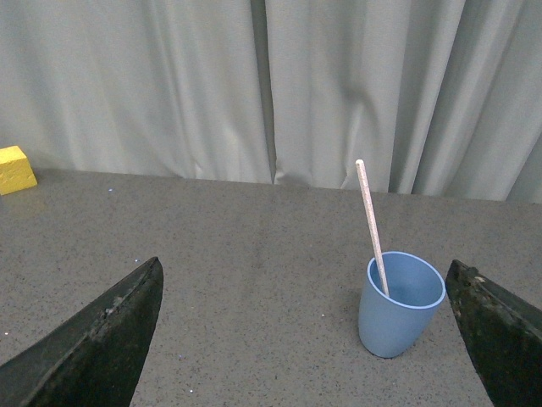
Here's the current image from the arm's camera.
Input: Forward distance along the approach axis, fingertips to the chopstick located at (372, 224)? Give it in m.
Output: 0.200 m
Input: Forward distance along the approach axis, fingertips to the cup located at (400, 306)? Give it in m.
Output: 0.148 m
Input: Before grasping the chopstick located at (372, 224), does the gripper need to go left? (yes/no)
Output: No
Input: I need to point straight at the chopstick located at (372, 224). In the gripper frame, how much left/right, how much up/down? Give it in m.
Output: Right: 0.090 m, down: 0.109 m
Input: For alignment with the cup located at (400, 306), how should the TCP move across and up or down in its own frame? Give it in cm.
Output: Right: 11.2 cm, down: 16.6 cm
